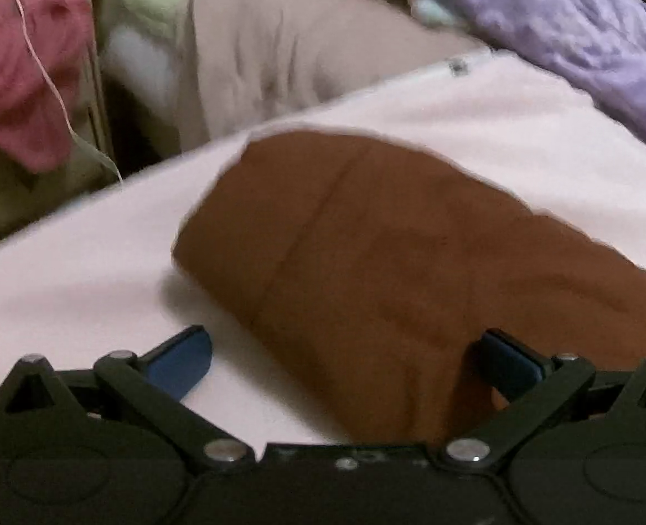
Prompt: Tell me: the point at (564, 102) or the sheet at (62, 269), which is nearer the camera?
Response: The sheet at (62, 269).

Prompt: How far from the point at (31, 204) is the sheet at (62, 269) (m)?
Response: 0.778 m.

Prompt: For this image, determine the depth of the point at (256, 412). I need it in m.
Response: 0.139 m.

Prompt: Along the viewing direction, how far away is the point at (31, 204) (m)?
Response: 0.735 m.

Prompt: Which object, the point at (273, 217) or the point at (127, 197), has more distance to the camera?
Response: The point at (127, 197).

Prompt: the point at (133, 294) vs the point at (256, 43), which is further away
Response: The point at (256, 43).

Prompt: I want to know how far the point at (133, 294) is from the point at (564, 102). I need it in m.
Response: 0.404 m.

